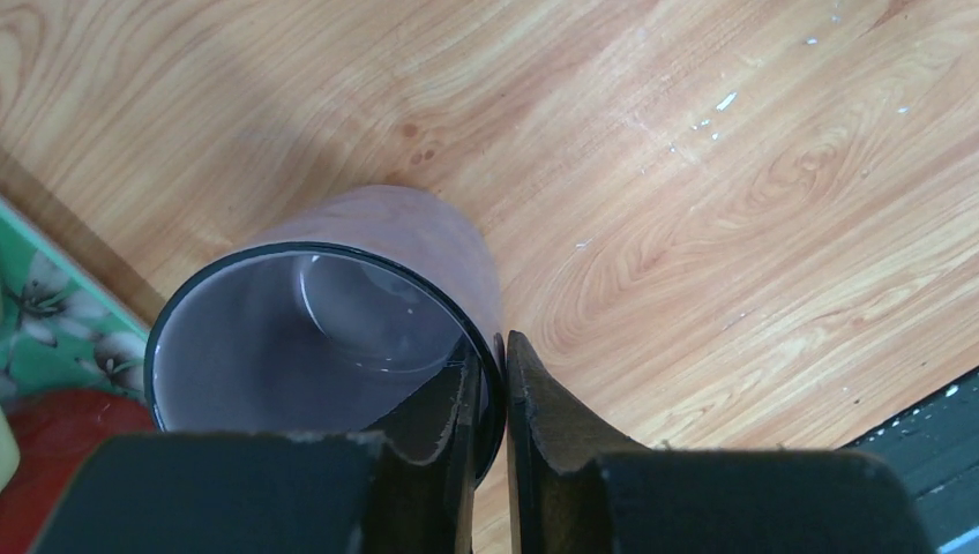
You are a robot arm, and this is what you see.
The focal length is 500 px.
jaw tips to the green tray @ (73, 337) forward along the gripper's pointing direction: 1.1 inches
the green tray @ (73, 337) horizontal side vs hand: left
